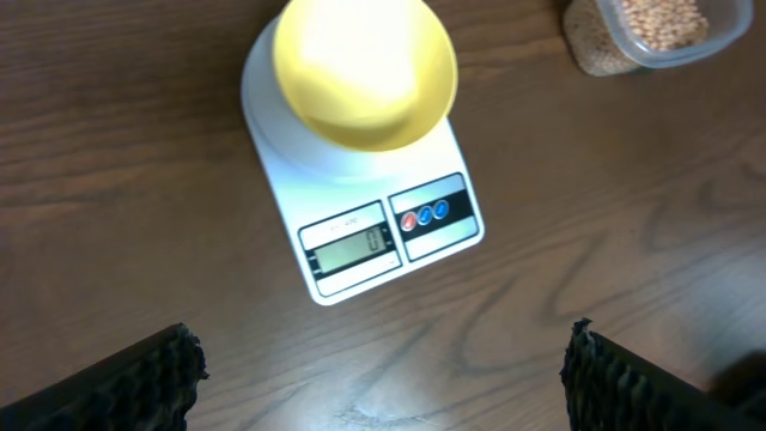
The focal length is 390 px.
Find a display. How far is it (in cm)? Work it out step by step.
Position in the image: (363, 244)
Opposite edges: (319, 262), (382, 236)
Span in pixels = sqrt((382 - 319)^2 + (262 - 236)^2) = 68 px
Real span ≈ 5.2 cm
Distance from the camera = focal length * real span / span in pixels = 390 * 5.2 / 68 = 29.8 cm
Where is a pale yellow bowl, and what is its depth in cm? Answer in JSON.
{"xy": [365, 64], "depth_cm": 28.6}
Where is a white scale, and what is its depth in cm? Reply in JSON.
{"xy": [378, 208], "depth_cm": 30.0}
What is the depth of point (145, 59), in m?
0.289
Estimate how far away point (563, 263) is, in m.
0.361
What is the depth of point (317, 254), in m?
0.286
